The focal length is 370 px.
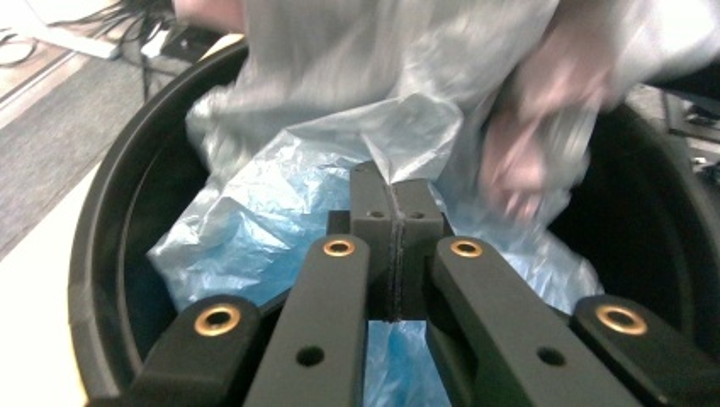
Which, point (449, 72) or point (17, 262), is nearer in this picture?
point (449, 72)

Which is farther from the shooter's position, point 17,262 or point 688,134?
point 688,134

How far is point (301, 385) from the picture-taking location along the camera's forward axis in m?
0.048

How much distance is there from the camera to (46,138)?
4.420ft

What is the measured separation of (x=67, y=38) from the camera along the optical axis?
1.686 m

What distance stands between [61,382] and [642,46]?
48.7 centimetres

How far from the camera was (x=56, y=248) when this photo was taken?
0.419 m

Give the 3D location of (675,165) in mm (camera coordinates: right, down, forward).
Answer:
(147, -18, 171)

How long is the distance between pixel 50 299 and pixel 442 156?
18.07 inches

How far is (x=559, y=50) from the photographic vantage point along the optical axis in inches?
4.84

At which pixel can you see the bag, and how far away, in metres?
(281,195), 0.136 metres

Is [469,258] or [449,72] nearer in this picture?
[469,258]

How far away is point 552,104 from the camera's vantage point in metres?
0.124

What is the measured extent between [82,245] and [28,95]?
1.872 metres

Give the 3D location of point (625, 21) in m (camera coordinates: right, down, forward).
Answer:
(0.074, -0.051, 0.102)

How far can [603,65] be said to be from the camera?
123mm

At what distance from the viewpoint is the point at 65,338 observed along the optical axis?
1.201ft

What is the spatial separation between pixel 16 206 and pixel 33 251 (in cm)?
106.7
